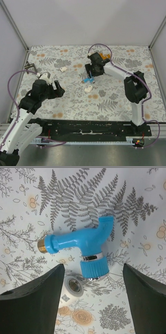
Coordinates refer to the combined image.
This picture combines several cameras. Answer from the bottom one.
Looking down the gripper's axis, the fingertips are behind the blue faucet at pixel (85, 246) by 34 mm.
